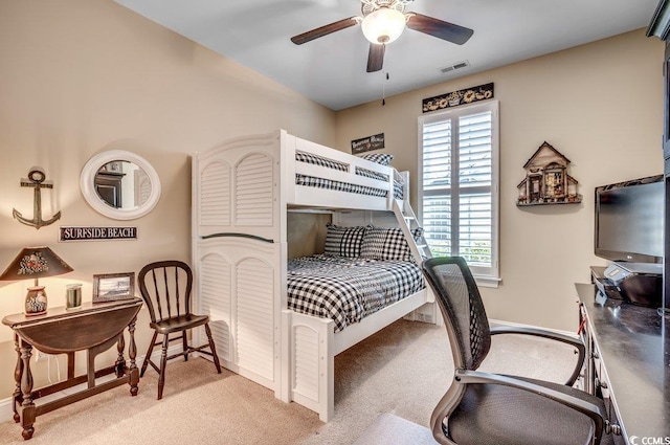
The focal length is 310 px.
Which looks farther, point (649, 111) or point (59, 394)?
point (649, 111)

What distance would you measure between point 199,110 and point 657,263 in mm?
3463

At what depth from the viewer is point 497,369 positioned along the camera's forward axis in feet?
8.10

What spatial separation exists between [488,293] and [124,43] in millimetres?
4060

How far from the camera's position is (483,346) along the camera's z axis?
1.33 meters

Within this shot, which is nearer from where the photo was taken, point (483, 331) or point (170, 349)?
point (483, 331)

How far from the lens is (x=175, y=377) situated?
2352mm

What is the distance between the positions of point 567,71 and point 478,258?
198 cm

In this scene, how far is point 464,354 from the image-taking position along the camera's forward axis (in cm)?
109

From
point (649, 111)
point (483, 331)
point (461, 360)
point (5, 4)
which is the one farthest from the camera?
point (649, 111)

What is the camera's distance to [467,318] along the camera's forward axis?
48.8 inches

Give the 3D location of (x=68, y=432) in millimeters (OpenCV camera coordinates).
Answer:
(-1486, 1173, 1737)

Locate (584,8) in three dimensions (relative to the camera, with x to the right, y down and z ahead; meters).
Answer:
(1.90, -1.63, 2.37)

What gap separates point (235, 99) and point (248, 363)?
248cm

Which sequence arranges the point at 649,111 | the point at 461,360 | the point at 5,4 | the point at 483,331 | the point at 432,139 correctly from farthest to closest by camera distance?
the point at 432,139
the point at 649,111
the point at 5,4
the point at 483,331
the point at 461,360

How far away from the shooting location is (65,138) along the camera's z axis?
210cm

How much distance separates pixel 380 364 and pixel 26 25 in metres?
3.39

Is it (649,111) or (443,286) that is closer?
(443,286)

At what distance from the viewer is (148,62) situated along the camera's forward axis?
8.26ft

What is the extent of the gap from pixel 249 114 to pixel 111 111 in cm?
130

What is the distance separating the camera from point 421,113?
12.5ft

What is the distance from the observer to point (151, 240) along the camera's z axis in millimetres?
2545

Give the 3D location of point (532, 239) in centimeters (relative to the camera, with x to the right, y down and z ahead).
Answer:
(200, 17, 315)
